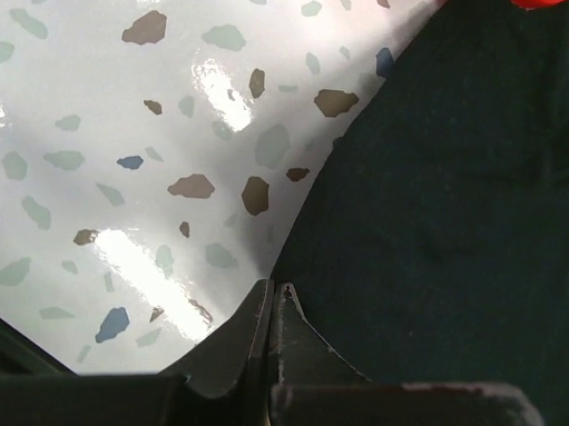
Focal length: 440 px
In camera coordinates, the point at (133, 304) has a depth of 22 centimetres.
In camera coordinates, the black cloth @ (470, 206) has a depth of 29 centimetres.
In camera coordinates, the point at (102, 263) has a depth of 21 centimetres.
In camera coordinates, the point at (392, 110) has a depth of 24 centimetres.
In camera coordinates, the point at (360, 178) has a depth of 25 centimetres.
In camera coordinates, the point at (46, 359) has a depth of 21 centimetres.
